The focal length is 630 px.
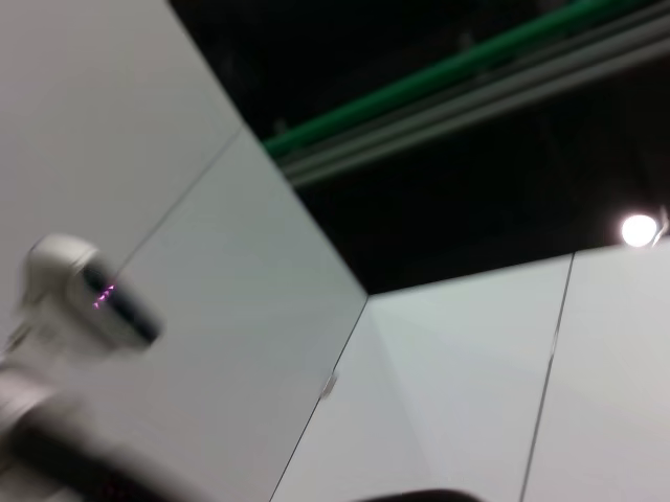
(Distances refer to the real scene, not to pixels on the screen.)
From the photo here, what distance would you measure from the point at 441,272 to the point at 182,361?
1.86 metres

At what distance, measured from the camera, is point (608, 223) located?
2.24m

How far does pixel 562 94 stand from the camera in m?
1.79

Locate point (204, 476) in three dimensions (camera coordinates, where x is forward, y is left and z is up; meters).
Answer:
(0.856, 0.184, -0.300)

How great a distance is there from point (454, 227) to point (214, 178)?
1644mm

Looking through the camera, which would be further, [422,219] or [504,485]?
[422,219]

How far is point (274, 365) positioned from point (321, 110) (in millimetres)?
1594

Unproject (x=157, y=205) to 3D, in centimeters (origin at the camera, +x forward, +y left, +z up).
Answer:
(83.7, 24.2, 6.2)

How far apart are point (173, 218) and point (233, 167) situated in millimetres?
137

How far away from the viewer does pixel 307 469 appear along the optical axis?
3.044ft

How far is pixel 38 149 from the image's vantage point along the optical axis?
0.73m

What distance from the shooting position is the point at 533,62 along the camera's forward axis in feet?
6.11

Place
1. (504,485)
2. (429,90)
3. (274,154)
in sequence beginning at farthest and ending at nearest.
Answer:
(274,154), (429,90), (504,485)

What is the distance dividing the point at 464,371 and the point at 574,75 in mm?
1197

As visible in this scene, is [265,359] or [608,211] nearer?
[265,359]

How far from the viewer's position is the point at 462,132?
1969 mm

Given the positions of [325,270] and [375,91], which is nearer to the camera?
[325,270]

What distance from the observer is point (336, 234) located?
2.64 metres

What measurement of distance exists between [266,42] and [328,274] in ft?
4.80

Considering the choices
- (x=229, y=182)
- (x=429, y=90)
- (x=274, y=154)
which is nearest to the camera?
(x=229, y=182)

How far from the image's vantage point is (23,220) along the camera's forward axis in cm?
71.1

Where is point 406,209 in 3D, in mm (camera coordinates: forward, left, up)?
(2442, -251, 166)

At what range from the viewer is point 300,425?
0.99 meters
